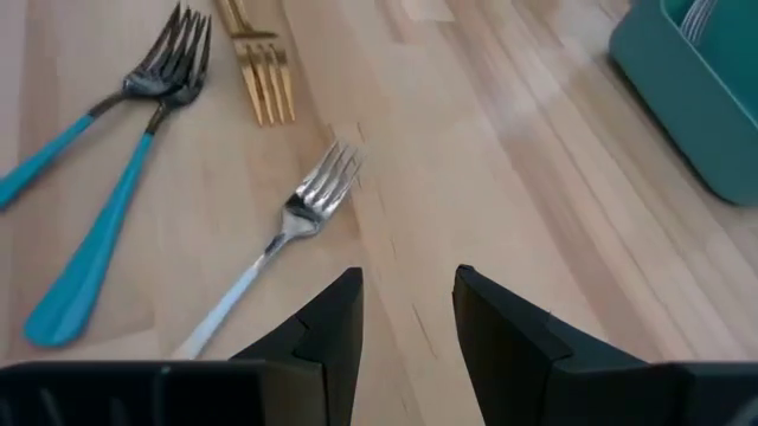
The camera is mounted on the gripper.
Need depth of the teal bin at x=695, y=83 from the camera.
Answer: 26.4 cm
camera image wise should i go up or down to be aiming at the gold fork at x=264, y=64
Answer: Up
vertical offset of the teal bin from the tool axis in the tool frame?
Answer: Up: 4.9 cm
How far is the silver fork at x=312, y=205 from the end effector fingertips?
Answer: 9.0 cm
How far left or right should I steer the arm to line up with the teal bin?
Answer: Right: 21.1 cm
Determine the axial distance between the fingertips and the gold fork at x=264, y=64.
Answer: 12.5 cm
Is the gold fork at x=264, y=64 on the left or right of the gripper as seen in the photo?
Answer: Left
